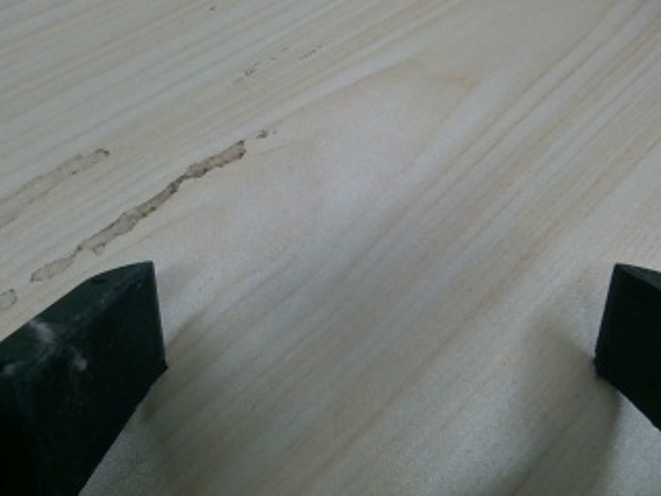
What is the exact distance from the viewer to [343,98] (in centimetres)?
13.4

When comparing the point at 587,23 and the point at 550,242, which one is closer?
the point at 550,242

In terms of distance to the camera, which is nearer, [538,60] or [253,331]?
[253,331]

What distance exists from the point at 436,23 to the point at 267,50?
57 millimetres

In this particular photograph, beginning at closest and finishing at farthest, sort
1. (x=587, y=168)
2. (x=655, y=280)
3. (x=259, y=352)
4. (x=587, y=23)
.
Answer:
(x=655, y=280) → (x=259, y=352) → (x=587, y=168) → (x=587, y=23)

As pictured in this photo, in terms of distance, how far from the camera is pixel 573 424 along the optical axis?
9.2 cm

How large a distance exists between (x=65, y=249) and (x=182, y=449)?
0.06 m

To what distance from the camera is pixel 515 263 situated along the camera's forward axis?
108mm

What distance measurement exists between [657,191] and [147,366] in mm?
130

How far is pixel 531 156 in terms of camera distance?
12.3 cm

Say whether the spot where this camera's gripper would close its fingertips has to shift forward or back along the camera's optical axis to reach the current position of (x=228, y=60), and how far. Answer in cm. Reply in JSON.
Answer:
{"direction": "forward", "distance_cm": 3.0}

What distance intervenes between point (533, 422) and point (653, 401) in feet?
0.09

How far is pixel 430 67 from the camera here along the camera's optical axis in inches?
5.48

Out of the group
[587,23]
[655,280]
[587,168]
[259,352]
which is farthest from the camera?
[587,23]

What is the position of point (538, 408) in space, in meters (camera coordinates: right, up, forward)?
(0.044, -0.034, 0.093)

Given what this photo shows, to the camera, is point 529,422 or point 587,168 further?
point 587,168

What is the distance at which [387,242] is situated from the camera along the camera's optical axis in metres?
0.11

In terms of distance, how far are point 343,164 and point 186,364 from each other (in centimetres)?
6.5

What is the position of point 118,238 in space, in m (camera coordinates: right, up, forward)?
(-0.054, 0.002, 0.114)

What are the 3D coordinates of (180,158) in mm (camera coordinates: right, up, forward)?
(-42, 25, 125)

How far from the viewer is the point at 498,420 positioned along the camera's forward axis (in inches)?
3.64

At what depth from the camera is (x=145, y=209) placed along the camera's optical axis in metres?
0.12

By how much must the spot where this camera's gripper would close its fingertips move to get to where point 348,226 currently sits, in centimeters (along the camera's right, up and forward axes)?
(-0.8, 1.2, 0.2)

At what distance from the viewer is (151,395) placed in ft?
0.31

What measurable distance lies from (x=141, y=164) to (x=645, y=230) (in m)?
0.13

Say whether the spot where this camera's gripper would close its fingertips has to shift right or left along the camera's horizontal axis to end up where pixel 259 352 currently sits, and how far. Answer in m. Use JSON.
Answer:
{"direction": "left", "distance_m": 0.028}

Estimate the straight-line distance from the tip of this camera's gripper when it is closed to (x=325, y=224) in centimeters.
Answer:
1.9
